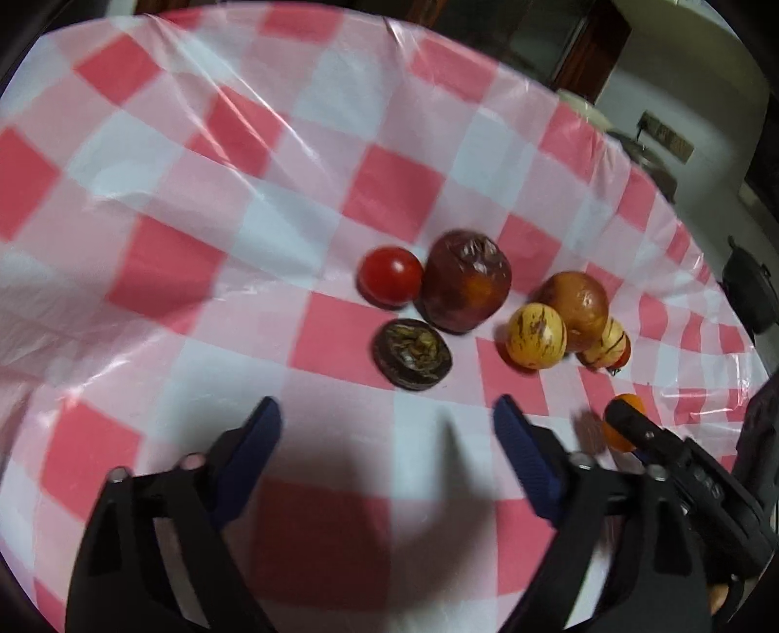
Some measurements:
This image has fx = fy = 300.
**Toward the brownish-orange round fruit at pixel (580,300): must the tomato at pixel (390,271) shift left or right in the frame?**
Right

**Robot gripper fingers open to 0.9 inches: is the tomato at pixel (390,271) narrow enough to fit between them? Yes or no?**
No

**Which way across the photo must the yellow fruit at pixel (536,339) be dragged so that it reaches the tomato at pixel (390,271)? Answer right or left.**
Left

